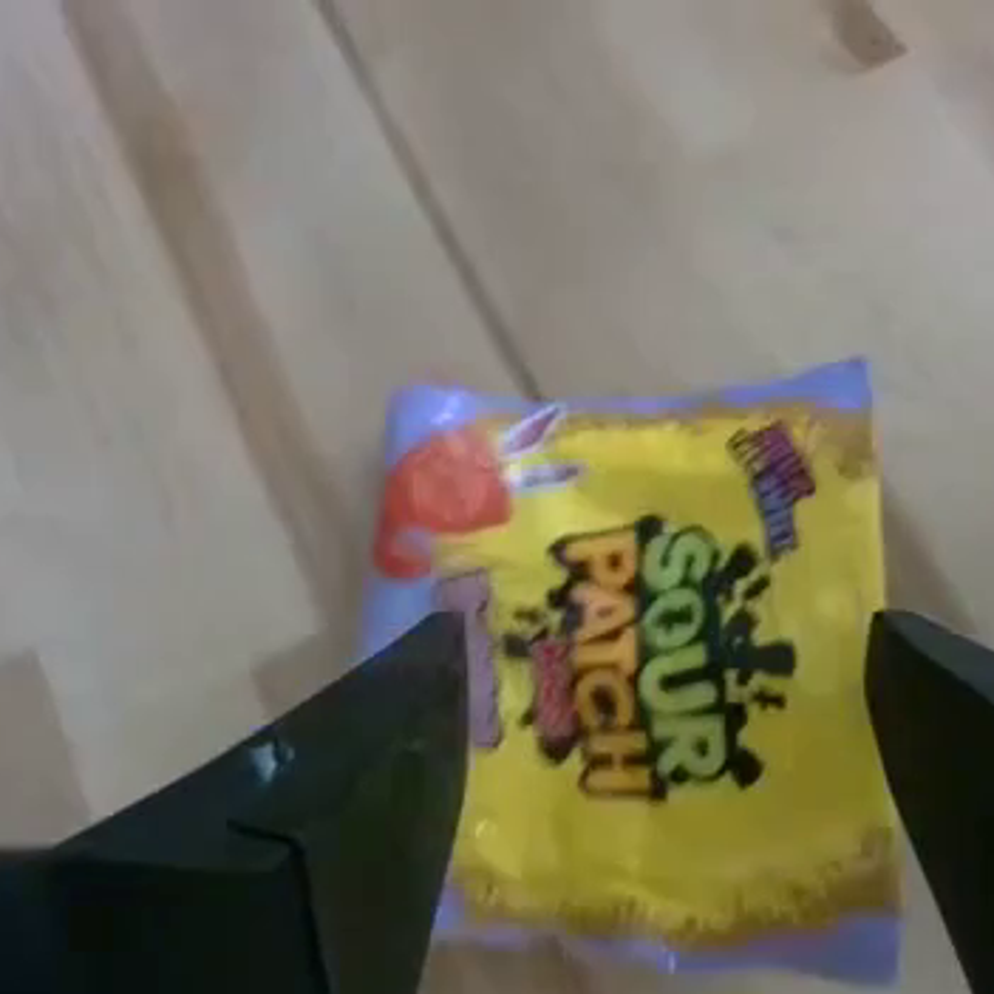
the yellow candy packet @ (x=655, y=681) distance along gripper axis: 1.1cm.
